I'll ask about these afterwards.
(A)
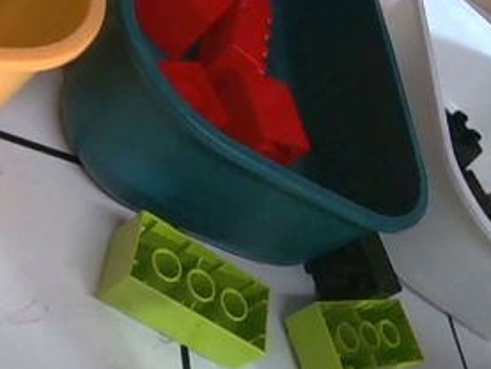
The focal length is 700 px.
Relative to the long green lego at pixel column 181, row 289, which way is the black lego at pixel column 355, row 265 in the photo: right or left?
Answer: right
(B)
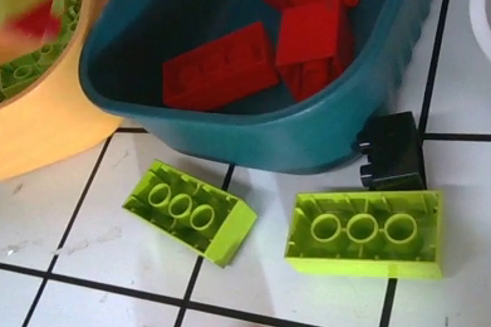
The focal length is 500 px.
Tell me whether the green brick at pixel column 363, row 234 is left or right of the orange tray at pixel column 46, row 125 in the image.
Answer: right
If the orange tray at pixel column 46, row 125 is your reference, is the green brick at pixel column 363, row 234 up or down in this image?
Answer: down
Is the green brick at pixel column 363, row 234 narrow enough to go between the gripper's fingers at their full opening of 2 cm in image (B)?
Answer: no
